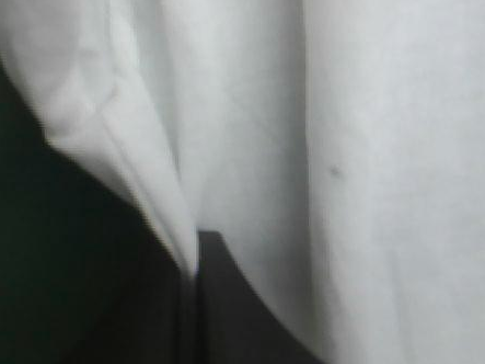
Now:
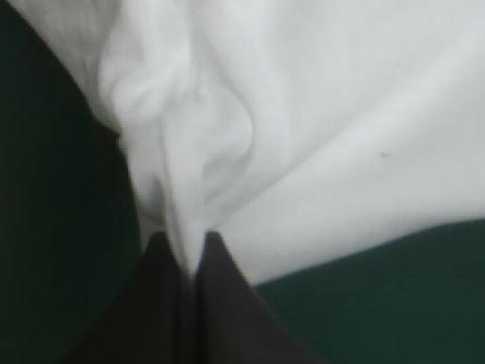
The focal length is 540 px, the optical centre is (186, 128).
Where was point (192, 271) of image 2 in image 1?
on the gripper
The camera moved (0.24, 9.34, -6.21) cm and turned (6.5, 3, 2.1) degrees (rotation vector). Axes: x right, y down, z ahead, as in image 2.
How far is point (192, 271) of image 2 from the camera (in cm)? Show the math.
Match in image 1: it moves with the camera, so can't triangulate
Estimated depth ≈ 10.1 cm
